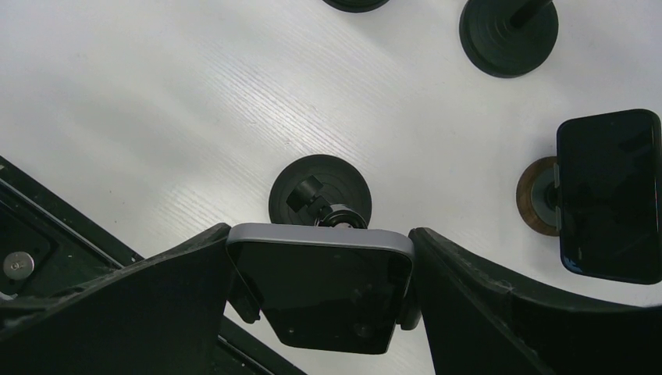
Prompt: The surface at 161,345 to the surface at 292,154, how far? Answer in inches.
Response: 12.1

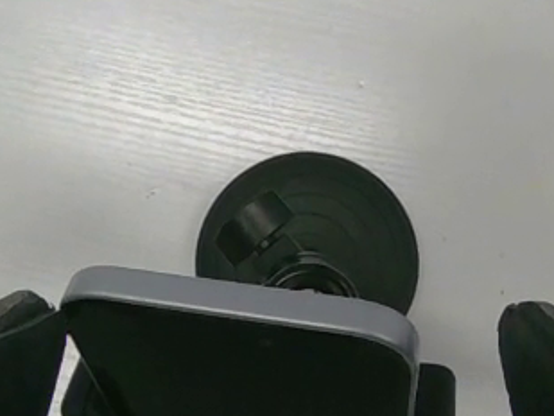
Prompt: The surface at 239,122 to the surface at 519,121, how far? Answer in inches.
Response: 5.7

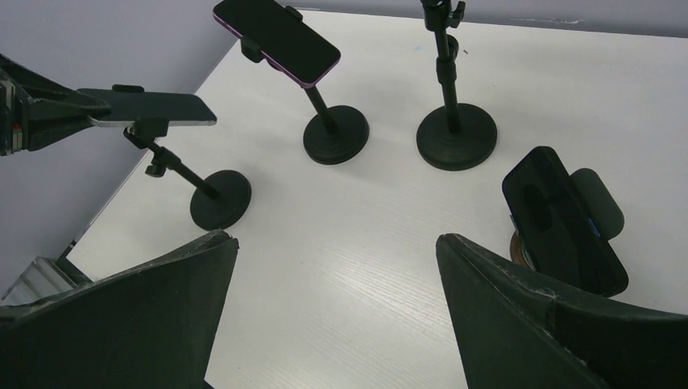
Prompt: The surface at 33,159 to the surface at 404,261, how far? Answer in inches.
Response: 26.4

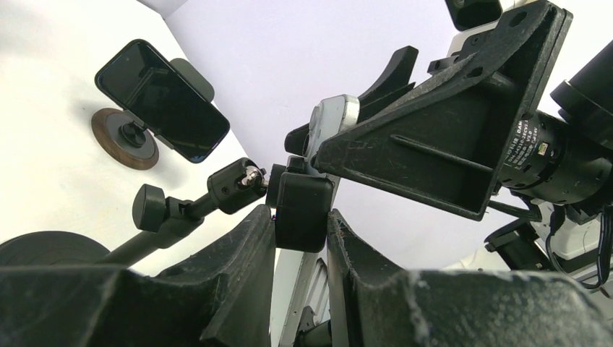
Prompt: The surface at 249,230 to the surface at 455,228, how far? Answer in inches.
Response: 28.8

